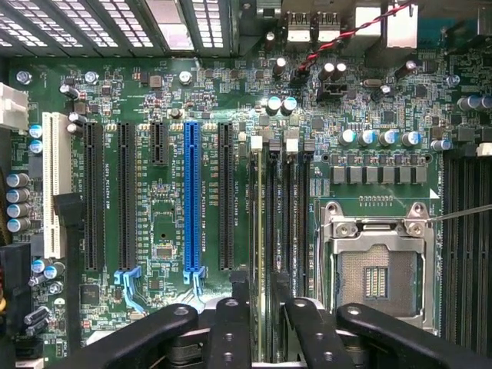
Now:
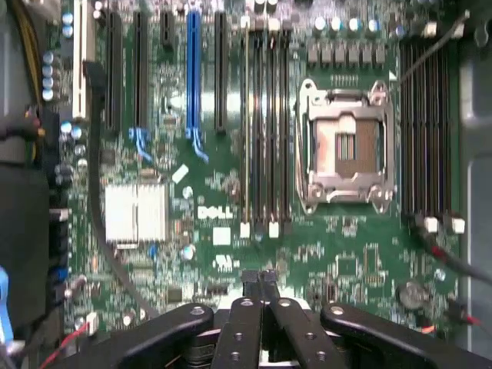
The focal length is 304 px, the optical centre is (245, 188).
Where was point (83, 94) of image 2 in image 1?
[56, 231]
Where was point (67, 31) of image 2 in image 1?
[35, 147]
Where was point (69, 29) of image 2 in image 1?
[38, 144]
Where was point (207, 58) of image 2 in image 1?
[208, 175]
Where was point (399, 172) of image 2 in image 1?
[439, 310]
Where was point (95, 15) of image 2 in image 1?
[70, 129]
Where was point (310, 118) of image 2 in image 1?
[335, 251]
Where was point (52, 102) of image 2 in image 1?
[21, 231]
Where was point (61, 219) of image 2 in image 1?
out of view
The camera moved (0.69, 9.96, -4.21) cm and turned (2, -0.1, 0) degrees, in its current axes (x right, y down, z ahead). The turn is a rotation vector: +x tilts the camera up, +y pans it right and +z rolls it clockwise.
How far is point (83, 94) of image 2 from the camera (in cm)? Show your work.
Match in image 1: (56, 231)
Lens distortion: small
With the camera's turn undone = (56, 231) rotated by (-2, 0.1, 0) degrees = (56, 242)
Shift in y = 242 - 94 = 148 px
Pixels from centre = 242 - 188 = 54 px
Depth = (focal length * move down - pixels from centre * move ahead) / shift = (304 * 9.96 - 54 * (-4.21)) / 148 = (3027.84 - (-227.34)) / 148 = 3255.18 / 148 = 22.0 cm
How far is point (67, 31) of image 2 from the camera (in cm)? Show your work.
Match in image 1: (35, 147)
Lens distortion: small
With the camera's turn undone = (35, 147) rotated by (-2, 0.1, 0) degrees = (37, 158)
Shift in y = 158 - 31 = 127 px
Pixels from centre = 158 - 188 = -30 px
Depth = (focal length * move down - pixels from centre * move ahead) / shift = (304 * 9.96 - (-30) * (-4.21)) / 127 = (3027.84 - 126.3) / 127 = 2901.54 / 127 = 22.8 cm
